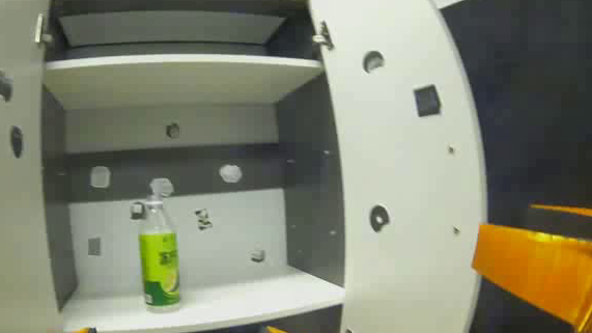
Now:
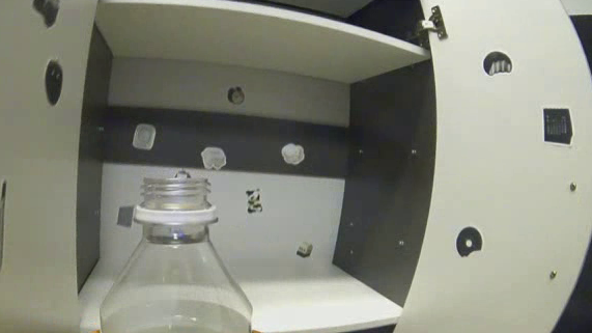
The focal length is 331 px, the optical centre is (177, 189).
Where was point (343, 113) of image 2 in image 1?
[271, 131]
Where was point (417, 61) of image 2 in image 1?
[317, 73]
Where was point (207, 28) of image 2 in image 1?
[134, 79]
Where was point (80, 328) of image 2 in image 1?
[64, 332]
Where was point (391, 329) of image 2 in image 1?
[339, 309]
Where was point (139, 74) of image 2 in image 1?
[88, 123]
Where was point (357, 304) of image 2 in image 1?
[305, 292]
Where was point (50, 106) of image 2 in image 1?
[17, 159]
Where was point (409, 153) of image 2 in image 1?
[324, 154]
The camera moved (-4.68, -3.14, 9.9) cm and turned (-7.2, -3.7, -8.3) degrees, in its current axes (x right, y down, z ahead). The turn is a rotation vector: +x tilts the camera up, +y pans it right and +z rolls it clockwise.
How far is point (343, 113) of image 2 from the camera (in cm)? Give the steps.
In image 1: (271, 131)
Lens distortion: too large to triangulate
Depth ~ 59.8 cm
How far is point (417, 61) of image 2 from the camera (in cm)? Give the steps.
In image 1: (317, 73)
Lens distortion: too large to triangulate
Depth ~ 37.4 cm
